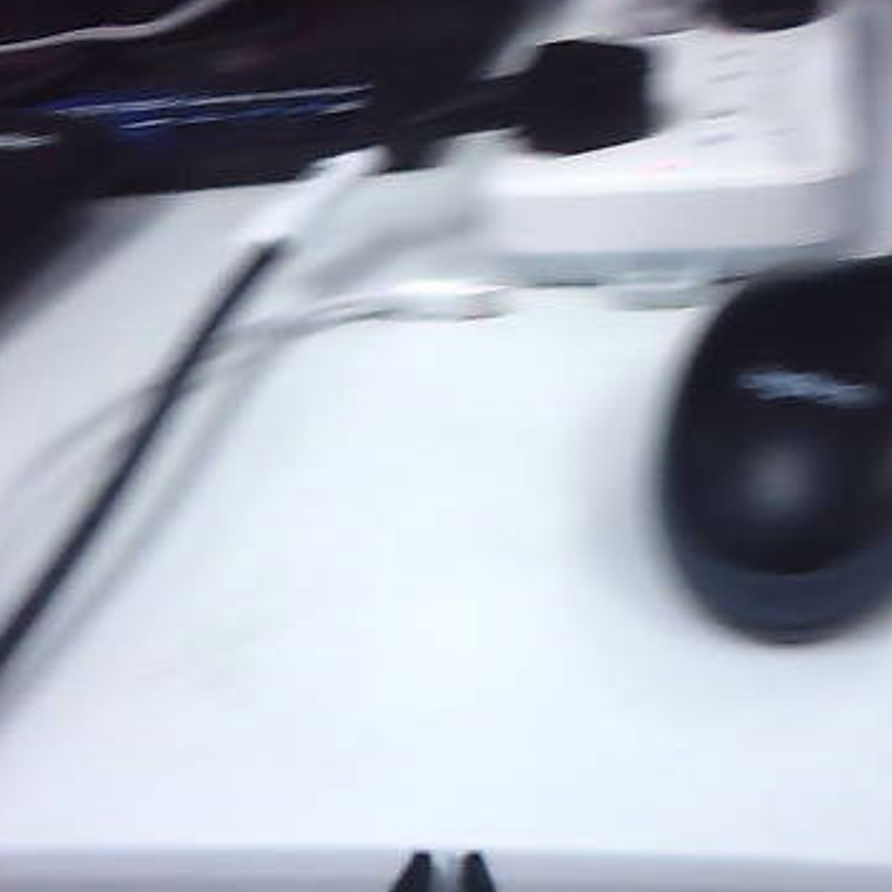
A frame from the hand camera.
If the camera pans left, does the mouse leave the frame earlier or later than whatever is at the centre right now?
earlier
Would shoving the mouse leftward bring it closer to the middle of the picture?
yes
